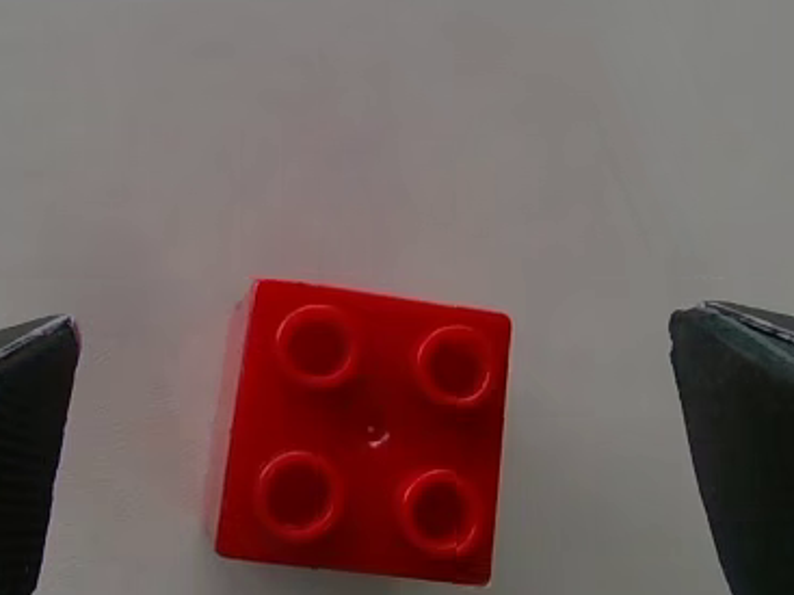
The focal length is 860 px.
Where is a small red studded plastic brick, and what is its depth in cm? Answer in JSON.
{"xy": [371, 433], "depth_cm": 10.4}
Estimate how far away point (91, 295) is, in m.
0.123
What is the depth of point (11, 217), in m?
0.123
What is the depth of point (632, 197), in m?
0.145
